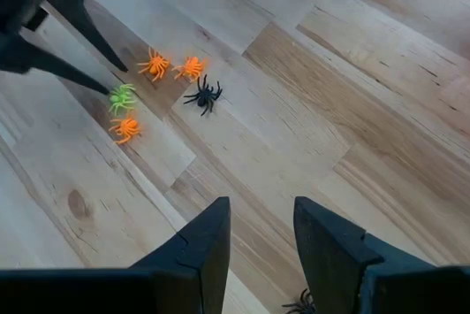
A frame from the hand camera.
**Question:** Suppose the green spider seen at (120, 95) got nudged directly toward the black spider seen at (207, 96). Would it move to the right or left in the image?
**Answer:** right

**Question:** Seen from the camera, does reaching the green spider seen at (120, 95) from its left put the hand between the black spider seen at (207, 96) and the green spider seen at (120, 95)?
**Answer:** no

